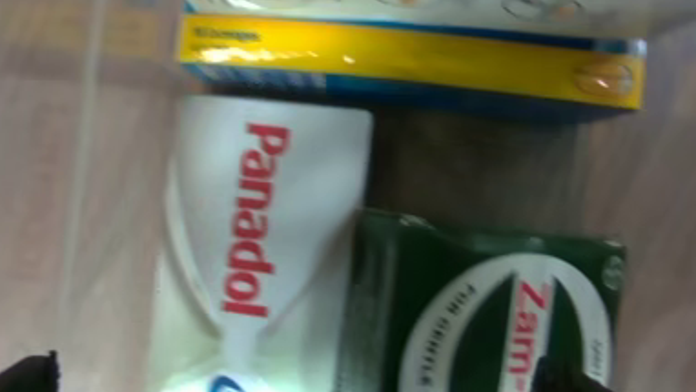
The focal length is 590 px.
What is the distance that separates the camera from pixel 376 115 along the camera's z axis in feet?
0.572

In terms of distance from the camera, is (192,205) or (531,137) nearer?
(192,205)

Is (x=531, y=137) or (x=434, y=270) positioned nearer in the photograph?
(x=434, y=270)

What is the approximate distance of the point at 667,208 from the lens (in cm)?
17.2

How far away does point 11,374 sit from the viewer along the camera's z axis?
80 mm

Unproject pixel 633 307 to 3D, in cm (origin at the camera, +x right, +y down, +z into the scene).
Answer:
(7.9, 3.1, 17.3)

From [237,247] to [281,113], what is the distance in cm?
3.2

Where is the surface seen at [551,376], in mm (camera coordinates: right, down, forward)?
(30, 27, 92)

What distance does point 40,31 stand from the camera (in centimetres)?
17.7

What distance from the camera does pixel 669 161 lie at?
17.2 centimetres

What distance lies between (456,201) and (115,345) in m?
0.112

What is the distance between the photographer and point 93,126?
17.7 cm

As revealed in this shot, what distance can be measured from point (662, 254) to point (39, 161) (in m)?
0.186

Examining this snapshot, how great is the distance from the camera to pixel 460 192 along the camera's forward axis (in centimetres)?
17.4

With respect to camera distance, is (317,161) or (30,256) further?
(30,256)

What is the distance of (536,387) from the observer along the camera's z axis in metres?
0.097

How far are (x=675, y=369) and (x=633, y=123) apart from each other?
0.228ft

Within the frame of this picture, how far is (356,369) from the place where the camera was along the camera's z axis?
129 mm

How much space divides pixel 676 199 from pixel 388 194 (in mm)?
80

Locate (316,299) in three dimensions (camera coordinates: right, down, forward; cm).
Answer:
(-0.8, 2.3, 13.4)

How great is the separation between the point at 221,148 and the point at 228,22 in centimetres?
2.8
